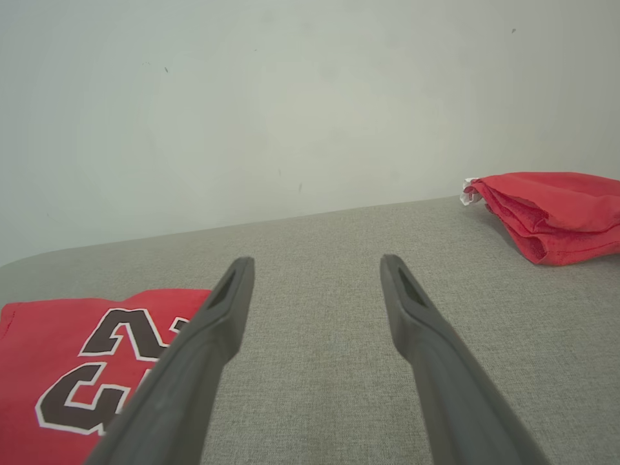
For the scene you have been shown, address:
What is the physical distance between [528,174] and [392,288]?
0.34 metres

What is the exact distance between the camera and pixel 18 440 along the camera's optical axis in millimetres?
177

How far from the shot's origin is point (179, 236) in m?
0.48

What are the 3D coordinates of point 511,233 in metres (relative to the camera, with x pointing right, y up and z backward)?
(0.196, 0.000, -0.298)

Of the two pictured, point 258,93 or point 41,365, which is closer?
point 41,365

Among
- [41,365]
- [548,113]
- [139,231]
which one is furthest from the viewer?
[139,231]

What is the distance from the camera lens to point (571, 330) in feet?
0.66

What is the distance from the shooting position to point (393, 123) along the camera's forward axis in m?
0.58

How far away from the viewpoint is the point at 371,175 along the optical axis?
24.63 inches

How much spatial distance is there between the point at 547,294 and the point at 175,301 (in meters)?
0.30

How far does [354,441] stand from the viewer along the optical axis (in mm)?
170

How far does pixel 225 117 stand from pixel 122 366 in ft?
1.66

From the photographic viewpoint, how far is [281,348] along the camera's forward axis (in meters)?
0.24

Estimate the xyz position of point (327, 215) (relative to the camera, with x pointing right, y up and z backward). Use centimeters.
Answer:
(2.6, 2.5, -47.0)

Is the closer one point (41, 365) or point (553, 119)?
point (41, 365)

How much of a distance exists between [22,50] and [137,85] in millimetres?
222

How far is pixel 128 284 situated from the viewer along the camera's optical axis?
0.37 metres

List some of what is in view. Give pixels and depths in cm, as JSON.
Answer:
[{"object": "garment", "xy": [43, 374], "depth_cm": 21.3}, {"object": "red cloth", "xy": [579, 216], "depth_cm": 25.8}]
